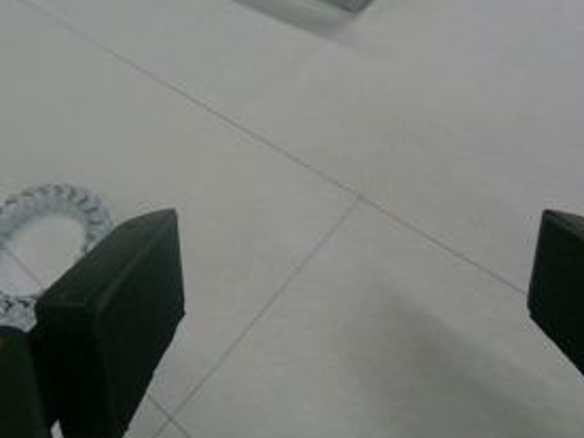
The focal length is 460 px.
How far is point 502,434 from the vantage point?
12.3 centimetres

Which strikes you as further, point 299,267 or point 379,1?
point 379,1

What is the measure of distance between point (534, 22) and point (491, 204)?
100 mm

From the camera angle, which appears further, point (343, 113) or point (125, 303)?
point (343, 113)

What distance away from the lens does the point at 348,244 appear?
157 mm

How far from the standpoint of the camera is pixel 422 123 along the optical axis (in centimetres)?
17.9

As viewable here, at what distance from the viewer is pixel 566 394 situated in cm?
12.5

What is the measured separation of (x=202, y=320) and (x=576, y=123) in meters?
0.15

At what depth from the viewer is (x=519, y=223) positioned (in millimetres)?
153

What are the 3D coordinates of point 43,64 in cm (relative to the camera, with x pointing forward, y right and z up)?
(23.0, -12.2, 7.6)

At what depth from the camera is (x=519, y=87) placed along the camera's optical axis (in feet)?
0.60

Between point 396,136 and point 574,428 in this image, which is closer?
point 574,428

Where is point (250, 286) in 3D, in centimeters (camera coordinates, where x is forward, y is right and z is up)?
(15.4, -1.3, -2.2)

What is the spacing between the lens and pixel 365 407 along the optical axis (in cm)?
13.1

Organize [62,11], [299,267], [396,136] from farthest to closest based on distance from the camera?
[62,11] → [396,136] → [299,267]

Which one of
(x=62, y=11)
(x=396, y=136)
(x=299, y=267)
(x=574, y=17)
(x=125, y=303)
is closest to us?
(x=125, y=303)

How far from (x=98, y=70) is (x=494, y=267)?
0.20 m

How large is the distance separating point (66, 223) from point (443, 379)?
145 mm

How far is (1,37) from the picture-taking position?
0.25 m

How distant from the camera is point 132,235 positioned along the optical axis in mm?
86

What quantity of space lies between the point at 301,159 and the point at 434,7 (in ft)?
0.34

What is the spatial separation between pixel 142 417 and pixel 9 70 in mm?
187

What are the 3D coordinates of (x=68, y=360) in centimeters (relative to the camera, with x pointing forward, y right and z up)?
(6.6, -3.2, -2.0)
